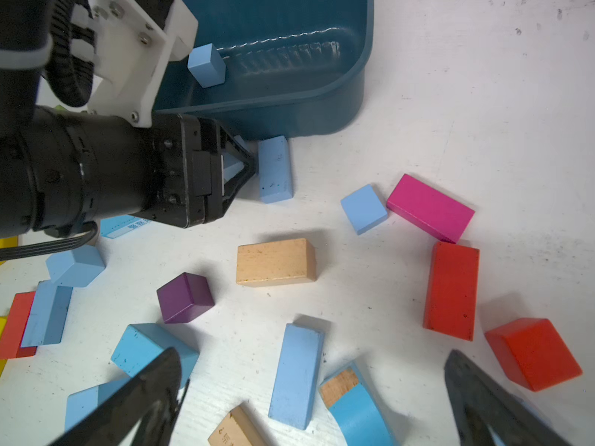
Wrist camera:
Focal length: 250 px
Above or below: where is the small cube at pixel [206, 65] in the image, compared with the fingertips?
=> above
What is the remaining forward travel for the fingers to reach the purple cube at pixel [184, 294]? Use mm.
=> 97
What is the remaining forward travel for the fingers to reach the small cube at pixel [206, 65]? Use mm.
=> 270
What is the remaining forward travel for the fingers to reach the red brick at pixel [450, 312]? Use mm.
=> 69
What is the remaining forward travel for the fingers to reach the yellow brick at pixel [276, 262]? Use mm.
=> 102
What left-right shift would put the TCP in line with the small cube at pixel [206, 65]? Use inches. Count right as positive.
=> -5.0
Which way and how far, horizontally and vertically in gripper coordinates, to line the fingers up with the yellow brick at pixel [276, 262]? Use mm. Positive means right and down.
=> -31, 28
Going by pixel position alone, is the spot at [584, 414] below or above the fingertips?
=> below
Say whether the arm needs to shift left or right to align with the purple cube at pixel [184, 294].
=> left
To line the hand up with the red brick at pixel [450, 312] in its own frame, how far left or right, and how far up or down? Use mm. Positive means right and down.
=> 94, 43
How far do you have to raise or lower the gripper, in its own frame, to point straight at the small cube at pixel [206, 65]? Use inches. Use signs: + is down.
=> -4.3
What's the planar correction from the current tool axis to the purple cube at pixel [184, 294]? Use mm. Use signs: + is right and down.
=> -108, 55
